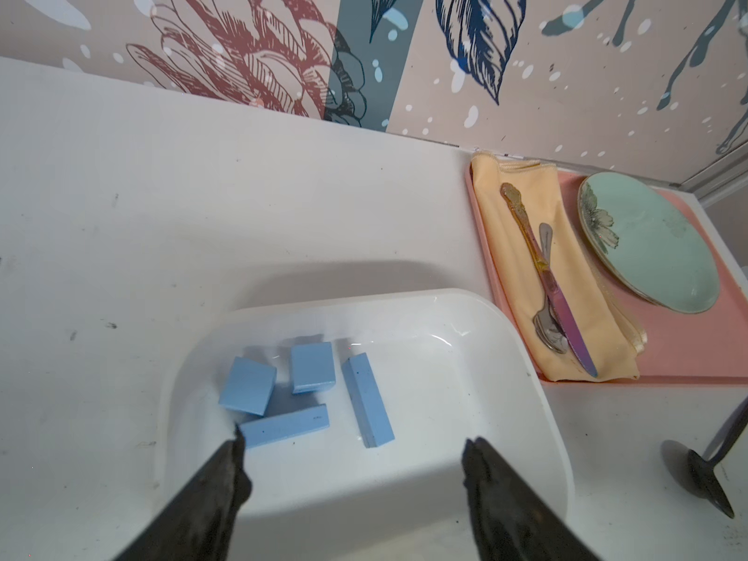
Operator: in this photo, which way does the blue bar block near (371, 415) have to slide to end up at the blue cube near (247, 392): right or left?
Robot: left
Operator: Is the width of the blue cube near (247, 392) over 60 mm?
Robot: no
